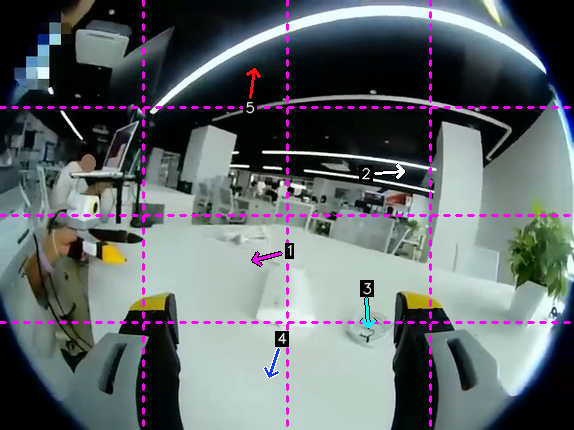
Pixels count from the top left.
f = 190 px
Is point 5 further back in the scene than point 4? Yes.
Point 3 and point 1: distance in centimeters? 36.5cm.
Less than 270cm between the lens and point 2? No.
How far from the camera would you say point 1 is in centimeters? 53.7cm.
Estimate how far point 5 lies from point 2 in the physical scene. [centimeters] 380.8cm.
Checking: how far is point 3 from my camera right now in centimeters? 26.3cm.
